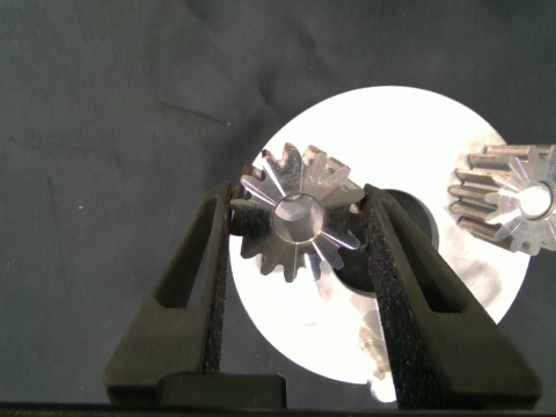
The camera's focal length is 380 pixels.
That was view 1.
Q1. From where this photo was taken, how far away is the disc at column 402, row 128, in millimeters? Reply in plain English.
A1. Looks like 161mm.

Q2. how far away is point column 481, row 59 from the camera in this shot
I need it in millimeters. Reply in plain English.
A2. 168mm, roughly.

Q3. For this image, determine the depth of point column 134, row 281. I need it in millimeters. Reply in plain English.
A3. 173mm from the camera.

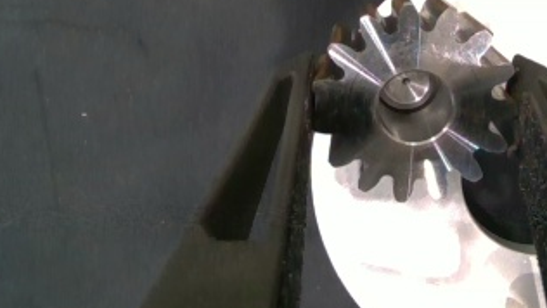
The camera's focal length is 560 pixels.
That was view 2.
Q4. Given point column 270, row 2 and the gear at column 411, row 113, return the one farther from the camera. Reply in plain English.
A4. My answer is point column 270, row 2.

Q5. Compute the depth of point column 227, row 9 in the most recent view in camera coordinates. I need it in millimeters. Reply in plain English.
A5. Depth: 162mm.

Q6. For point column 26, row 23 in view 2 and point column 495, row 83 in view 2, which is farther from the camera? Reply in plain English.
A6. Point column 26, row 23 in view 2, I'd say.

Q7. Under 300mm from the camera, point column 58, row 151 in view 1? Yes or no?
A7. yes

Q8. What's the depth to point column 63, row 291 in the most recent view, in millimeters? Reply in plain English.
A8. 193mm from the camera.

